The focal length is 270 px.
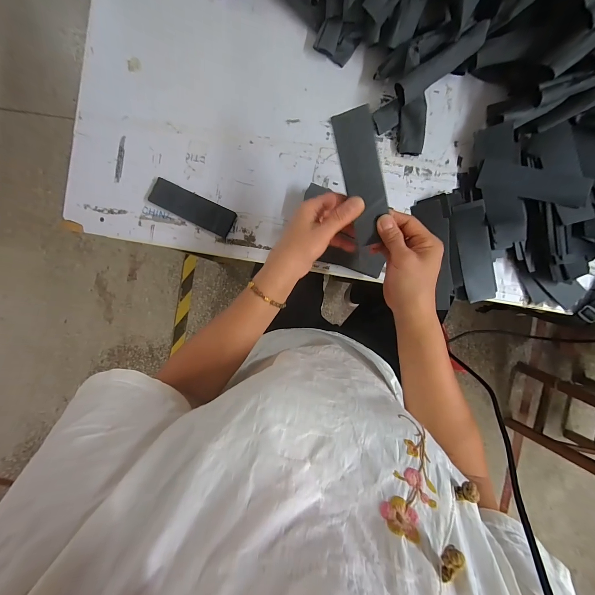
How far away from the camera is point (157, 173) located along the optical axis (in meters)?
0.48

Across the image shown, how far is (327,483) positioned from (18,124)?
187.7 cm

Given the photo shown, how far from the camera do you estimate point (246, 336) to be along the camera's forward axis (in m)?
0.35

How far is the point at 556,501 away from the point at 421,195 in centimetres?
162.2

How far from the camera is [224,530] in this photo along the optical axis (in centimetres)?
16.2

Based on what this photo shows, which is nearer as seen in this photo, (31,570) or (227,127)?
(31,570)

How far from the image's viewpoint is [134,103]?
0.48 metres

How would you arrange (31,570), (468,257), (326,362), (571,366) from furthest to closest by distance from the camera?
(571,366) > (468,257) > (326,362) > (31,570)

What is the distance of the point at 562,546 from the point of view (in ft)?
4.01

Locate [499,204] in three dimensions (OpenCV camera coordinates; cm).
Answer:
(32.1, -14.7, 43.6)

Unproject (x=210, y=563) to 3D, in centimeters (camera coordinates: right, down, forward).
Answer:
(-4.7, 14.5, 14.9)

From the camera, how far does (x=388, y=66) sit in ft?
1.40

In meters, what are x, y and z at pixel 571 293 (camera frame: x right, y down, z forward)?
(0.446, -0.006, 0.447)

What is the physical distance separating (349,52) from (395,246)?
0.36 meters

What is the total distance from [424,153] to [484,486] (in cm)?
48.5

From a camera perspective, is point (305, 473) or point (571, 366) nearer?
point (305, 473)

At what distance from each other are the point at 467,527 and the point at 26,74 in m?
2.17

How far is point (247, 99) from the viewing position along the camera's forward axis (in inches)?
18.42

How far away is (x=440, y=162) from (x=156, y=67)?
51.4cm

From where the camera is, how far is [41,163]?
1.26 meters

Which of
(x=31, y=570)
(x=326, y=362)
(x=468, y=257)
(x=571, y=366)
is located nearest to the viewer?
(x=31, y=570)

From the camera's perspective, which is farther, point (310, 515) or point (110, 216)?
point (110, 216)

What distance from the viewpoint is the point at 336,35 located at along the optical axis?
17.06 inches
